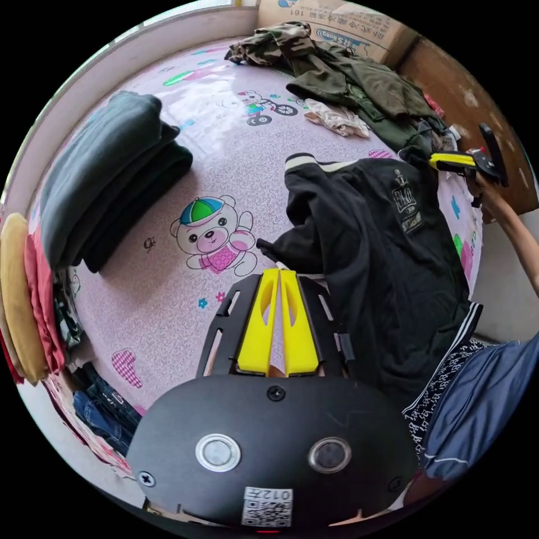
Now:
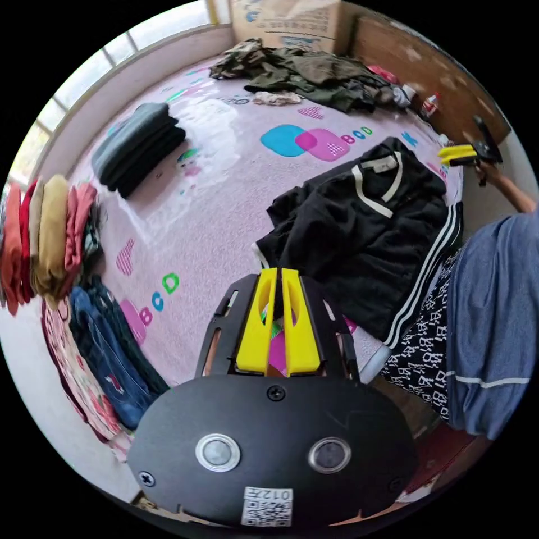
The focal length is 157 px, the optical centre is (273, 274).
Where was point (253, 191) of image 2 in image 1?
hidden
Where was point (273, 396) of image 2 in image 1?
on the gripper
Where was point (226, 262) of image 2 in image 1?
hidden
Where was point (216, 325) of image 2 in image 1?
on the gripper
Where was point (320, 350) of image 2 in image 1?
on the gripper
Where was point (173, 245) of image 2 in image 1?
hidden
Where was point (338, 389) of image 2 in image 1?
on the gripper
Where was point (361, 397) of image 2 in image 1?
on the gripper
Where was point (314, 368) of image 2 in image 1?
on the gripper
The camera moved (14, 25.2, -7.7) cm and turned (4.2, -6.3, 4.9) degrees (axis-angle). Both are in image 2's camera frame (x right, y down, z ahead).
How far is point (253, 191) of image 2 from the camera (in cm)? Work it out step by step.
Same point in image 1: hidden, so can't triangulate
Depth by eye ≈ 31.3 cm
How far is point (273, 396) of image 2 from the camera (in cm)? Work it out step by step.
Same point in image 1: it moves with the camera, so can't triangulate
Depth by eye ≈ 4.9 cm
